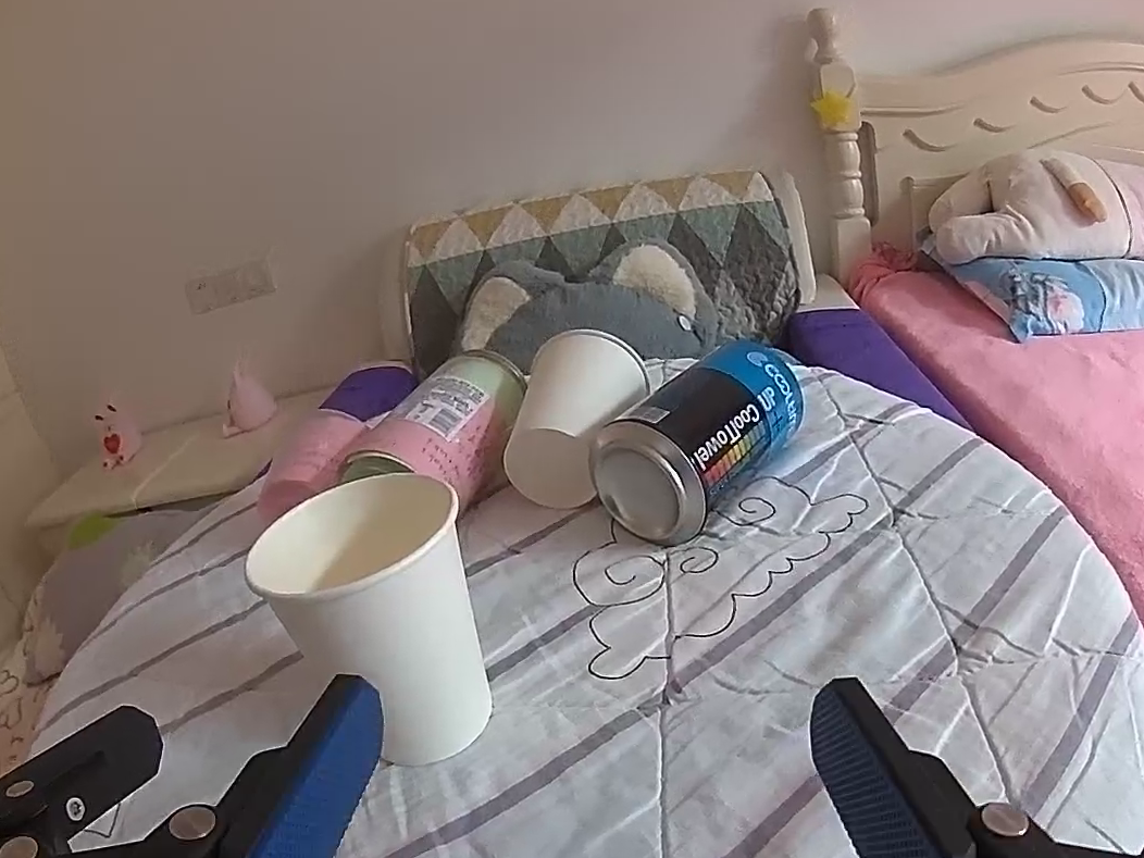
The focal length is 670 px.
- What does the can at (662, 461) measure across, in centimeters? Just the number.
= 5.6
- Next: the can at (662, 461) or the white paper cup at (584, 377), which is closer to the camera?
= can
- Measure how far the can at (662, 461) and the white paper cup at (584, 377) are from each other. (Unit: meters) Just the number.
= 0.092
